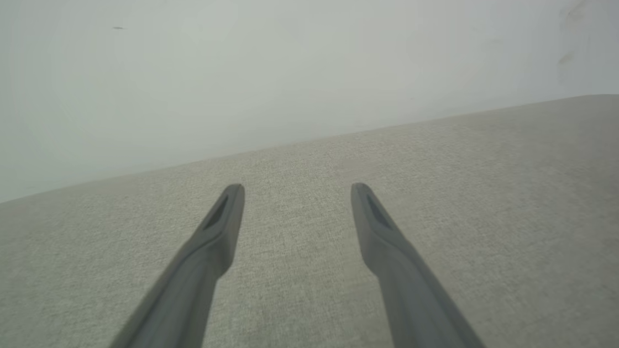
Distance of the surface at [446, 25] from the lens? I'd say 47.5 cm.
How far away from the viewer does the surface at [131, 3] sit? 37.2 cm, roughly.
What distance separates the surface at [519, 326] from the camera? Looks like 13.4 cm.
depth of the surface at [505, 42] 51.2 cm.
